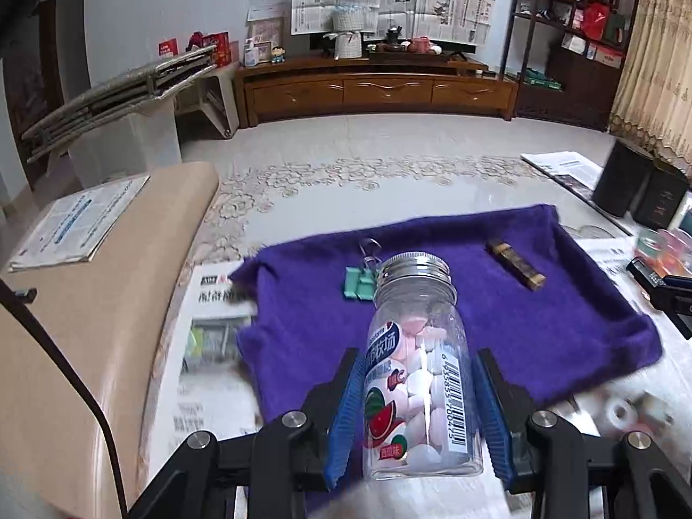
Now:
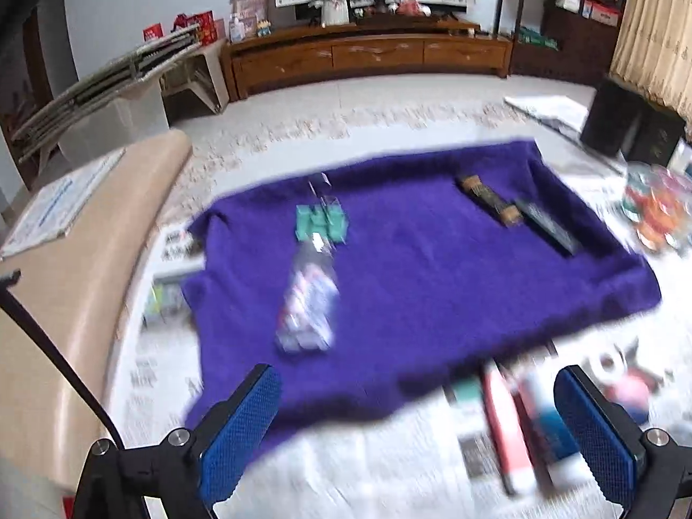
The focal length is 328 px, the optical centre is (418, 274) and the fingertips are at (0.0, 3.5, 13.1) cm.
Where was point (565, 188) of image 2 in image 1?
[583, 255]
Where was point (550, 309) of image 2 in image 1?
[572, 368]
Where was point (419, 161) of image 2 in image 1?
[452, 223]
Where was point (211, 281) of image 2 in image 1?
[266, 334]
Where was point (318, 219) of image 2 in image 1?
[365, 277]
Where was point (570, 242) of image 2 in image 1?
[587, 307]
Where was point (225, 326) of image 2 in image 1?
[283, 377]
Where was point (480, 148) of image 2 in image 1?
[506, 211]
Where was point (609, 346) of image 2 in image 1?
[620, 399]
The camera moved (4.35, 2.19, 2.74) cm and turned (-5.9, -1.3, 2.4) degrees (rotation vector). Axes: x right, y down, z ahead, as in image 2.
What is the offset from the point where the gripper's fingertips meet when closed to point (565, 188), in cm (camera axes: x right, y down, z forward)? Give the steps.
Same point in image 1: (583, 255)
Lens distortion: too large to triangulate
Depth ≈ 29.0 cm
Right of the camera ≈ 14.4 cm
Down from the camera ≈ -8.4 cm
Offset = (right, down, depth) − fingertips = (14.4, -8.4, 29.0) − (0.0, 3.5, 13.1) = (14.4, -11.9, 15.9) cm
If I closed now, would that point be between the fingertips? no
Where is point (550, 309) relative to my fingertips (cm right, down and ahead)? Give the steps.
Same point in image 1: (572, 368)
Lens distortion: too large to triangulate
Depth ≈ 19.8 cm
Right of the camera ≈ 8.5 cm
Down from the camera ≈ 2.2 cm
Offset = (right, down, depth) − fingertips = (8.5, 2.2, 19.8) − (0.0, 3.5, 13.1) = (8.5, -1.3, 6.7) cm
If I closed now, would that point be between the fingertips? no
